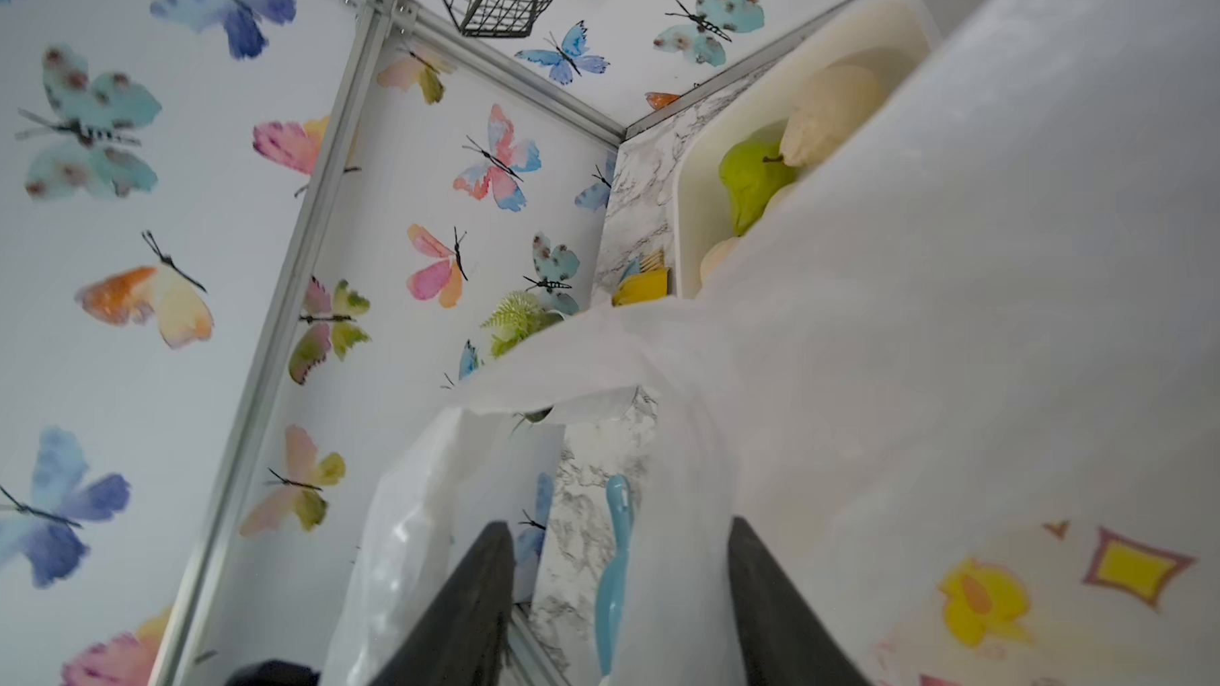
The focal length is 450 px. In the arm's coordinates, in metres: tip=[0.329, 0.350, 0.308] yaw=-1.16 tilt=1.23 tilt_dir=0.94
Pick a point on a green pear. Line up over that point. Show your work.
Green pear: at (753, 171)
Going straight down, the gripper lands at: (1050, 553)
Error right in the image ≈ -0.095 m
Error up in the image ≈ 0.290 m
Image right, in the arm's axes = (cos(yaw), sin(yaw)) = (cos(-1.16), sin(-1.16)) = (0.399, -0.917)
Image up, in the arm's axes = (-sin(yaw), cos(yaw)) = (0.917, 0.399)
Move = error right × image right + error up × image up = -0.095 × (0.399, -0.917) + 0.290 × (0.917, 0.399) = (0.228, 0.203) m
Target = tip + move = (0.329, 0.350) + (0.228, 0.203) = (0.557, 0.553) m
Length of the move = √(0.228² + 0.203²) = 0.305 m
Already lined up (within 0.02 m)? 0.305 ≥ 0.02, so no
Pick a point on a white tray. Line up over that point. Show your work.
White tray: at (883, 31)
Going straight down, the gripper lands at: (1050, 553)
Error right in the image ≈ 0.031 m, after correcting for the viewing angle (in raw pixels, the point is left of the landing spot)
Error up in the image ≈ 0.336 m
Image right, in the arm's axes = (cos(yaw), sin(yaw)) = (cos(-1.16), sin(-1.16)) = (0.399, -0.917)
Image up, in the arm's axes = (-sin(yaw), cos(yaw)) = (0.917, 0.399)
Move = error right × image right + error up × image up = 0.031 × (0.399, -0.917) + 0.336 × (0.917, 0.399) = (0.320, 0.106) m
Target = tip + move = (0.329, 0.350) + (0.320, 0.106) = (0.649, 0.456) m
Length of the move = √(0.320² + 0.106²) = 0.337 m
Already lined up (within 0.02 m)? 0.337 ≥ 0.02, so no
